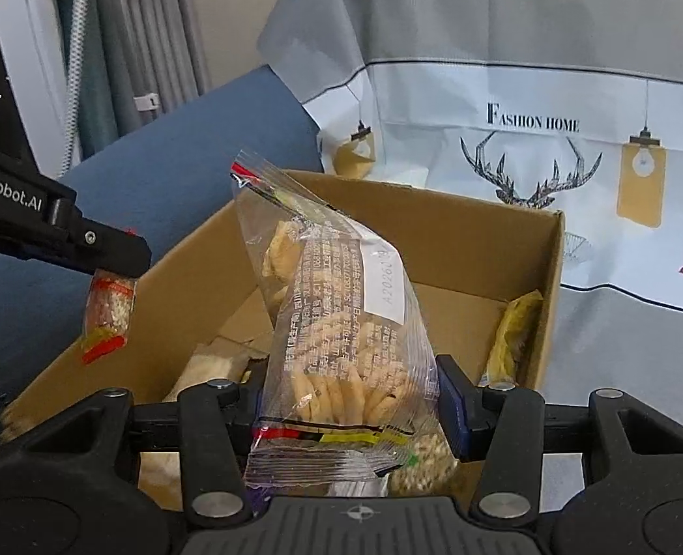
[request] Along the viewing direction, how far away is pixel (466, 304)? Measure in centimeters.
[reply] 42.2
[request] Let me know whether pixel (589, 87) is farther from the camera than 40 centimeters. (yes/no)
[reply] yes
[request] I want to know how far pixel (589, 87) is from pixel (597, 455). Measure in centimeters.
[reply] 57.6
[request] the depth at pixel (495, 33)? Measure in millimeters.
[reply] 544
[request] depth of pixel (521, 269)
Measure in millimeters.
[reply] 390
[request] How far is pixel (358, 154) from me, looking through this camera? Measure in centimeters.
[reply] 63.3
